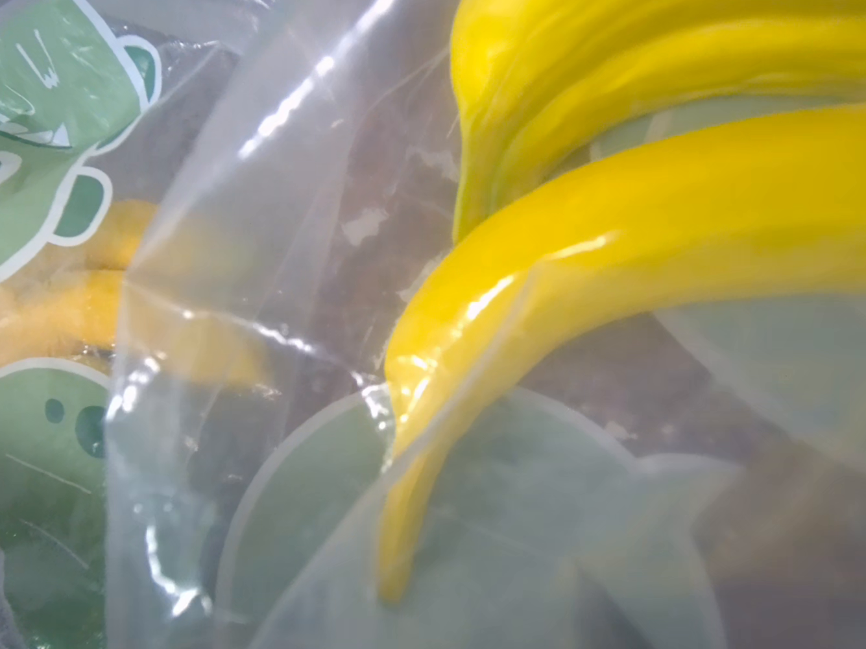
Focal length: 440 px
- Image vertical correction to aim the jaws at the banana located at (588, 39): Up.
- the banana located at (588, 39) horizontal side vs hand: Right.
- forward gap from the jaw tips along the gripper's axis to the banana located at (588, 39): 4.5 cm.
